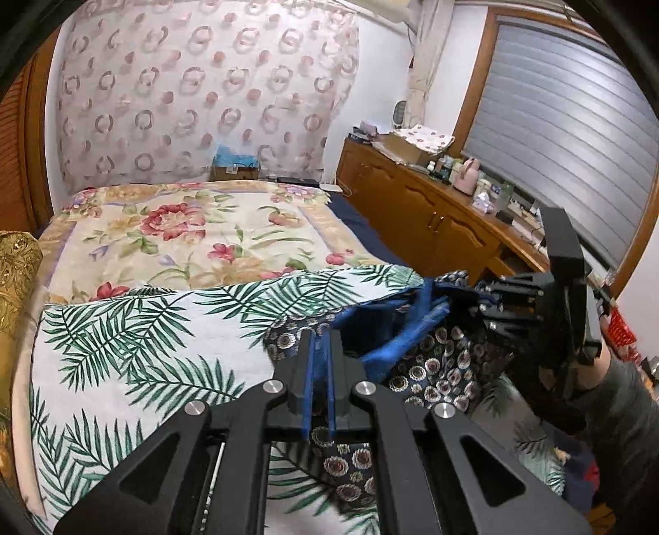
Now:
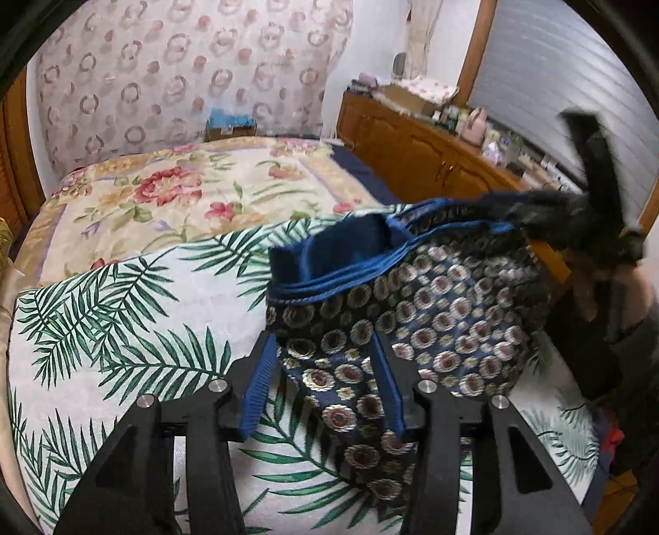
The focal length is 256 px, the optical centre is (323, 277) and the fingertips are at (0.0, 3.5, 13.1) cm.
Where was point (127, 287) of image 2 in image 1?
[151, 320]
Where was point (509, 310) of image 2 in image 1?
[467, 370]
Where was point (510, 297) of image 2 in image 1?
[468, 359]
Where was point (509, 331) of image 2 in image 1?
[467, 387]
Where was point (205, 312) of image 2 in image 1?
[215, 347]
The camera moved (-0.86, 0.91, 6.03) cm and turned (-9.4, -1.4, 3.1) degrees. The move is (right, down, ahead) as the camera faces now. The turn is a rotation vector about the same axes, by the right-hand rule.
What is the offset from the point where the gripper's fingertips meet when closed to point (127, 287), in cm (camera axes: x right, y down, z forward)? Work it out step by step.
In image 1: (151, 320)
Lens distortion: too large to triangulate
Depth ≈ 16.3 cm
Right of the camera ≈ -16.0 cm
Down from the camera ≈ 0.8 cm
Offset = (right, down, depth) - fingertips = (-16.0, 0.8, 16.3) - (0.0, 3.5, 13.1) = (-16.0, -2.7, 3.2) cm
If I closed now, would that point be between the fingertips? no
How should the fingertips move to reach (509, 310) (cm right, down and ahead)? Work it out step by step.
In image 1: (467, 370)
Lens distortion: too large to triangulate
Depth ≈ 15.6 cm
Right of the camera ≈ 14.2 cm
Down from the camera ≈ 2.5 cm
Offset = (right, down, depth) - fingertips = (14.2, 2.5, 15.6) - (0.0, 3.5, 13.1) = (14.2, -1.0, 2.5) cm
If I closed now, would that point be between the fingertips? no
